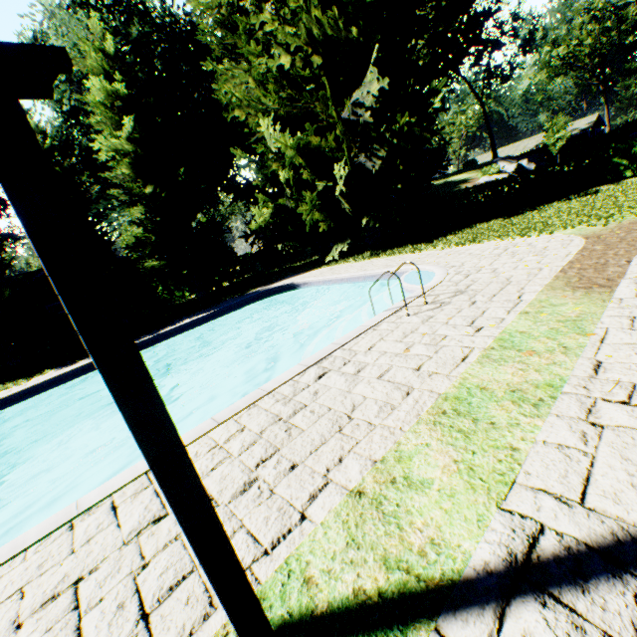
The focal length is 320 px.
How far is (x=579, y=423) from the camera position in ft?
8.70

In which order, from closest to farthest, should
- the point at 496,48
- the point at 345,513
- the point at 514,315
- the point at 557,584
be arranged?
the point at 557,584, the point at 345,513, the point at 514,315, the point at 496,48

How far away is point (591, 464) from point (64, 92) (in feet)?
106

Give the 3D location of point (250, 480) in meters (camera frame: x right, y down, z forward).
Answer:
(-0.68, 1.61, 3.17)

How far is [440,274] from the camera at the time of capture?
8.65 meters

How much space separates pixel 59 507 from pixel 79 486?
648 mm

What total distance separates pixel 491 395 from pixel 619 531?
155 centimetres

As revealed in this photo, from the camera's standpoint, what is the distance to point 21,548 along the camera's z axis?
314 cm

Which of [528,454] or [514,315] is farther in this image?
[514,315]

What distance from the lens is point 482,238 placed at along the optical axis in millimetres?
12031

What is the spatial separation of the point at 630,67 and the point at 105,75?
11377cm

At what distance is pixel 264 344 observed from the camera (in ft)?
48.2

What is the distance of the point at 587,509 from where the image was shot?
201cm

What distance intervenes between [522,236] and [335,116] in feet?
31.4

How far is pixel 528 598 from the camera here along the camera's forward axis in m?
1.68

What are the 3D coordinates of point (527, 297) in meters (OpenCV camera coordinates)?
(3.61, -0.37, 5.51)

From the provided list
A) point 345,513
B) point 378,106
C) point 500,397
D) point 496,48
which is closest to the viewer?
point 345,513

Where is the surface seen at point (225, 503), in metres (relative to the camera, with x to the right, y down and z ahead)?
(-0.87, 1.73, 2.98)

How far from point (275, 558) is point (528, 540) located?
1.68 metres

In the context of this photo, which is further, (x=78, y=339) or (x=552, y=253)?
(x=78, y=339)

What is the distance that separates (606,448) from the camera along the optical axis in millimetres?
2365

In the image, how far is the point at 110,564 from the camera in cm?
269

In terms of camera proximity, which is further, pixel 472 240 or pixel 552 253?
pixel 472 240
